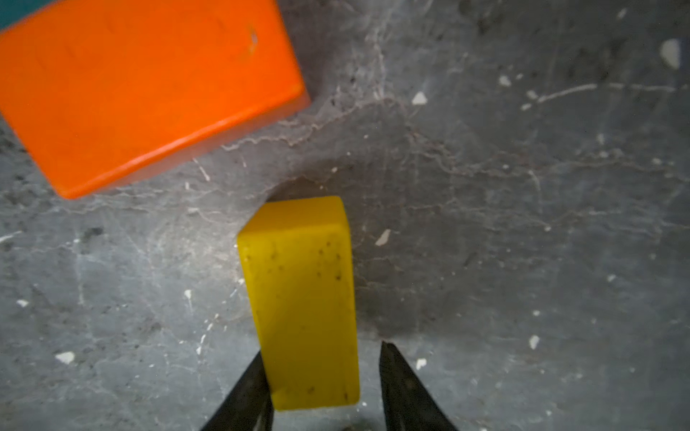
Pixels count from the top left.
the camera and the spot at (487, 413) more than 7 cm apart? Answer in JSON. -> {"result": true}
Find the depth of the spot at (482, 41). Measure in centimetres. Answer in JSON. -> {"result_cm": 7.2}
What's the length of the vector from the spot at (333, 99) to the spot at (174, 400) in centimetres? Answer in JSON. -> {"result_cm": 14.2}
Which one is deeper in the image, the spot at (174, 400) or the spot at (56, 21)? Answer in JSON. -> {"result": "spot at (174, 400)"}
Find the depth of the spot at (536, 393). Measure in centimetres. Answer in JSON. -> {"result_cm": 11.7}
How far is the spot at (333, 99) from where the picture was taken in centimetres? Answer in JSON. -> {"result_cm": 7.6}
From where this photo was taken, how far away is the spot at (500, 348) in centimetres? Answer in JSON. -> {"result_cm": 10.8}
